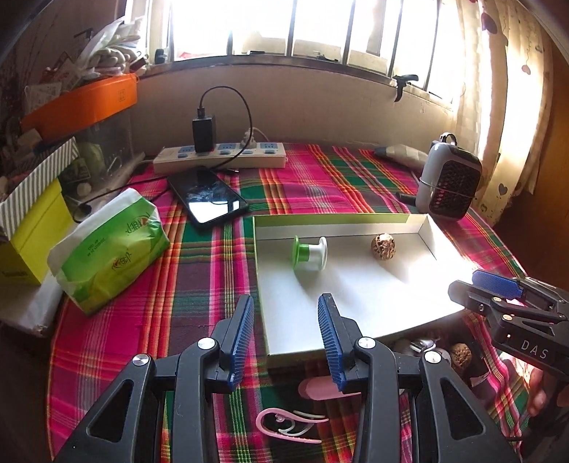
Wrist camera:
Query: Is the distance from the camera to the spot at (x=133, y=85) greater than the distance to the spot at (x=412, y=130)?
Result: no
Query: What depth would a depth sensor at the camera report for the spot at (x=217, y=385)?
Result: approximately 6.2cm
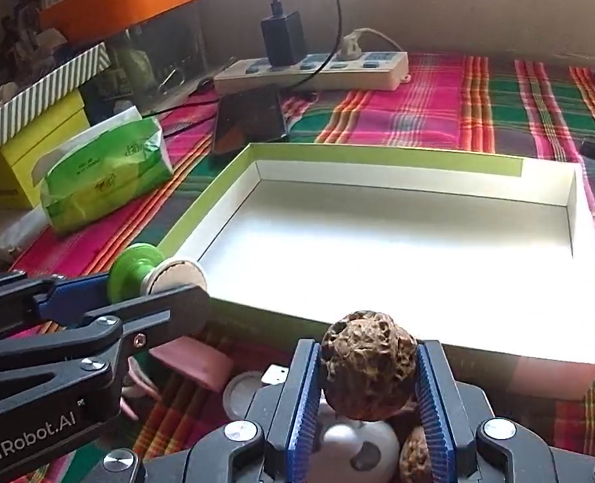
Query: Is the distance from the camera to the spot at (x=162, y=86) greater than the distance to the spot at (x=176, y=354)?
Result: yes
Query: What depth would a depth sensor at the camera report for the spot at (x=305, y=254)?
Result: approximately 26.0cm
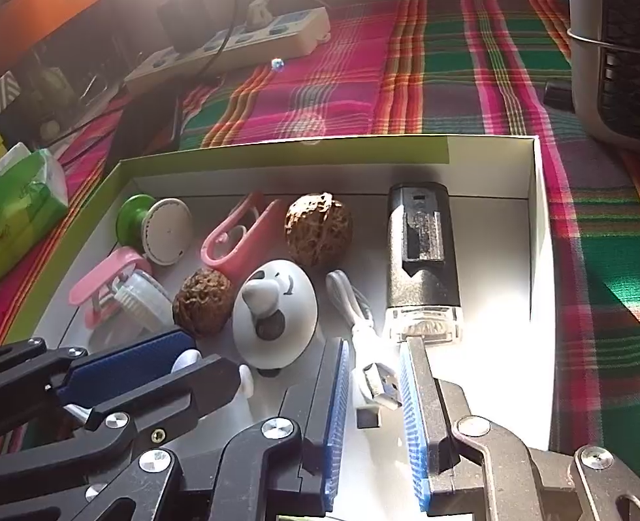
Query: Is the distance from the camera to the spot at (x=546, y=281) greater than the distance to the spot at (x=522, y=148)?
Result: no
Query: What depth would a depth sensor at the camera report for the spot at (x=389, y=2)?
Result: approximately 39.0cm
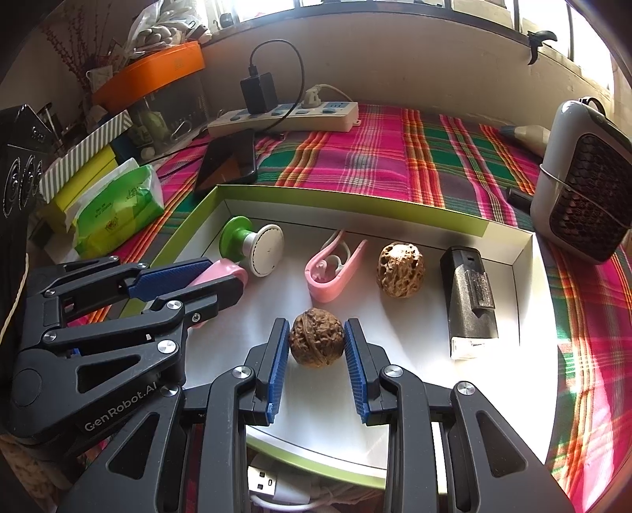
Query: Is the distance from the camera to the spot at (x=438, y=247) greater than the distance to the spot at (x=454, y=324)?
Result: yes
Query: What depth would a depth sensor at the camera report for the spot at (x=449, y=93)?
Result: approximately 31.2cm
